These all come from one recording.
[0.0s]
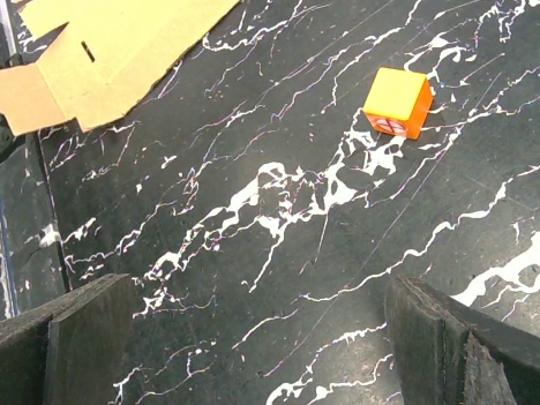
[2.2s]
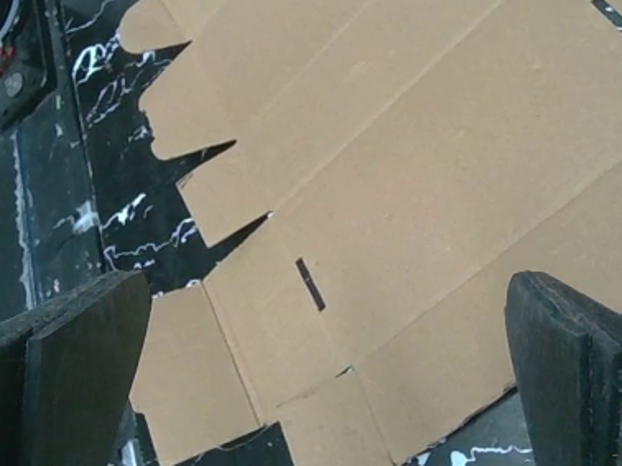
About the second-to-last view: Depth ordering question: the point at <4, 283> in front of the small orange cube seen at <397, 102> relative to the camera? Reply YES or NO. NO.
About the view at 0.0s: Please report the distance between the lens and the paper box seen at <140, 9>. I'd say 16.9 in.
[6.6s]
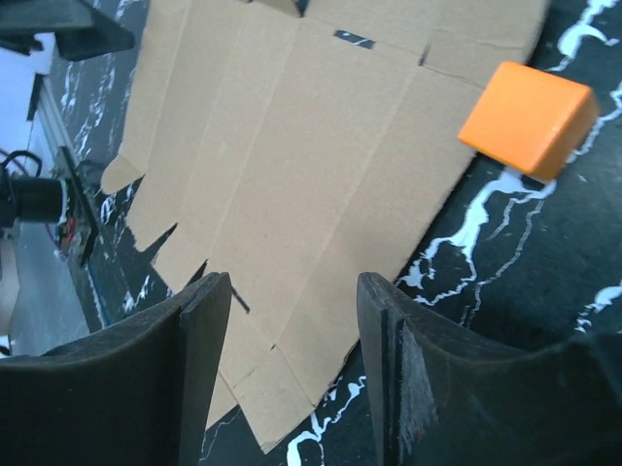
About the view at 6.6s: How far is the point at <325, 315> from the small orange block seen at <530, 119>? ~5.4 in
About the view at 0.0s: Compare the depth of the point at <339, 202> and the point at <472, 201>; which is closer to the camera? The nearer one is the point at <472, 201>.
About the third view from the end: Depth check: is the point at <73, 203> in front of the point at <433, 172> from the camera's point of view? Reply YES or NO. NO.
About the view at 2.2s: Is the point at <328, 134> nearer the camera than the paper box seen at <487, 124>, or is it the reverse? It's the paper box seen at <487, 124>.
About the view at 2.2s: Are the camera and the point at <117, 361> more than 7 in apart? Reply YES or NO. NO.
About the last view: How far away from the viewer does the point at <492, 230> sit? I'd say 6.0 in.
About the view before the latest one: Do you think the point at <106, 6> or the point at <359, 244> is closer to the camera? The point at <359, 244> is in front.
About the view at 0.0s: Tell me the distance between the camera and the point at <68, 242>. Somewhere near 15.9 in.
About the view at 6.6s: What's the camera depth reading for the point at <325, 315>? 8.3 in from the camera.
